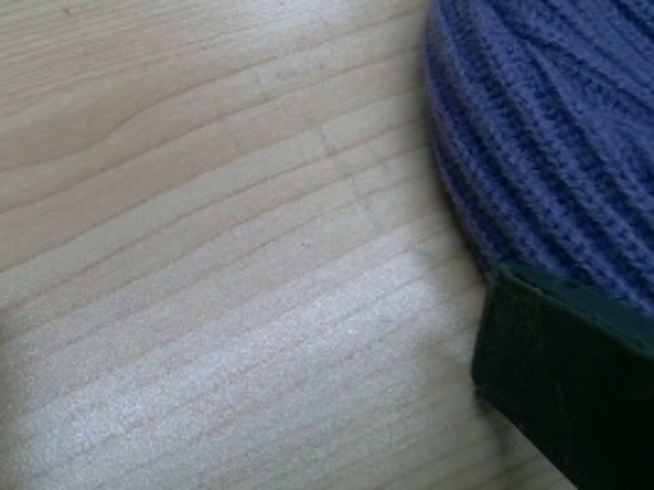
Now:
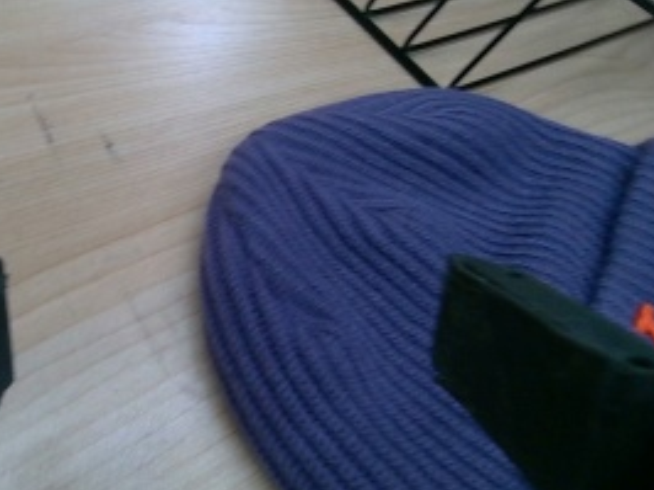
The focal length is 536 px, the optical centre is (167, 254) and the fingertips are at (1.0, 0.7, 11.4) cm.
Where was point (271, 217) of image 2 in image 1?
out of view
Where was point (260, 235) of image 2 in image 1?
[545, 8]
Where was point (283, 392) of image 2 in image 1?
[577, 253]
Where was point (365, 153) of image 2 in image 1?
out of view
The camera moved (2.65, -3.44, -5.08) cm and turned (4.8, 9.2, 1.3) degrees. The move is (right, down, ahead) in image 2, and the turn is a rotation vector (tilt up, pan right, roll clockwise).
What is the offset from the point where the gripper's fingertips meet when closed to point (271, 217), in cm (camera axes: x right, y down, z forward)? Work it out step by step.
Same point in image 1: out of view, so can't triangulate
Estimated depth ≈ 17.4 cm
Right of the camera = (x − centre x) × depth ÷ focal length = (271 − 167) × 17.4 ÷ 536 = 3.4 cm
Down from the camera = (y − centre y) × depth ÷ focal length = (217 − 254) × 17.4 ÷ 536 = -1.2 cm
Offset = (right, down, depth) − fingertips = (3.4, -1.2, 17.4) − (1.0, 0.7, 11.4) = (2.4, -1.9, 6.0) cm
If I closed now, would that point be between the fingertips? no
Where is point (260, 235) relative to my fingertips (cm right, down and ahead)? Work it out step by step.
Same point in image 1: (545, 8)
Lens distortion: small
Corrected for the turn = (545, 8) rotated by (-4.8, -9.2, -1.3) degrees = (415, 73)
Parallax in y = 73 − 235 = -162 px
Pixels from centre = 73 − 254 = -181 px
Depth = (focal length × move down − pixels from centre × move ahead) ÷ parallax = (536 × (-3.44) − (-181) × (-5.08)) ÷ (-162) = (-1843.84 − 919.48) ÷ (-162) = -2763.32 ÷ (-162) = 17.1 cm
Right of the camera = (x − centre x) × depth ÷ focal length = (260 − 167) × 17.1 ÷ 536 = 3.0 cm
Down from the camera = (y − centre y) × depth ÷ focal length = (235 − 254) × 17.1 ÷ 536 = -0.6 cm
Offset = (right, down, depth) − fingertips = (3.0, -0.6, 17.1) − (1.0, 0.7, 11.4) = (2.0, -1.3, 5.7) cm
If I closed now, would that point be between the fingertips? no
